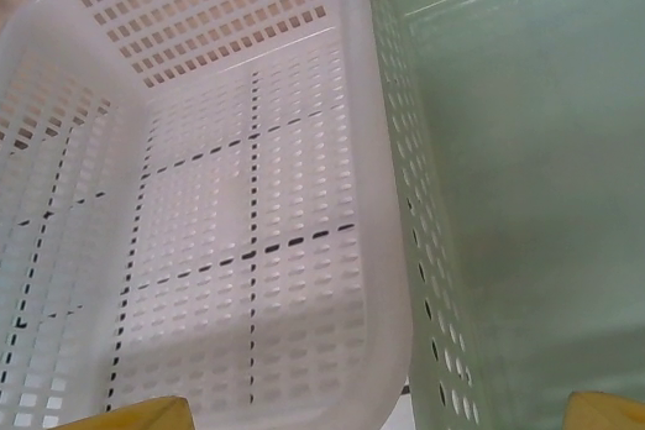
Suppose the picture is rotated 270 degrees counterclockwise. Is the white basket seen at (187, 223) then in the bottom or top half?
Top
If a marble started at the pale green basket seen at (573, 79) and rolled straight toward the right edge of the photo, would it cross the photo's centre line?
No
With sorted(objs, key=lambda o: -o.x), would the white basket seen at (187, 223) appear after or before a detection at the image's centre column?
After
